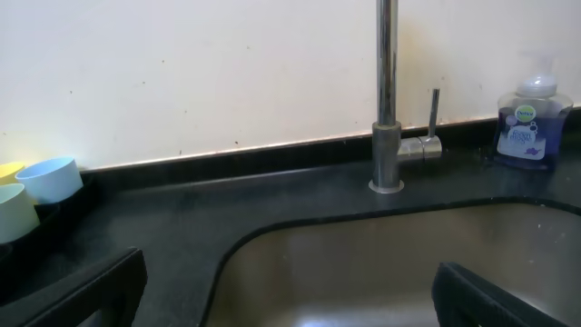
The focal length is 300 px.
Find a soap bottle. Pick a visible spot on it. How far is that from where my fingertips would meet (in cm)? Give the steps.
Where the fingertips would meet: pixel (290, 271), depth: about 9.7 cm
Soap bottle: pixel (533, 108), depth: about 39.8 cm
Forward = object depth - fingertip depth = 39.8 - 9.7 = 30.1 cm
Right of the fingertips: about 33.0 cm
Down from the fingertips: about -11.3 cm
Total distance = sqrt(forward^2 + right^2 + down^2) = sqrt(30.1^2 + 33.0^2 + (-11.3)^2) = 46.1 cm
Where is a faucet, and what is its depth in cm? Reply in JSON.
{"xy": [394, 150], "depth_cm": 39.4}
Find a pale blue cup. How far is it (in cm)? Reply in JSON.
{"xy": [51, 181], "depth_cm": 45.3}
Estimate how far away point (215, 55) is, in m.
0.460
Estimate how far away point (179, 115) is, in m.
0.499
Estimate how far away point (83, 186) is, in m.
0.503
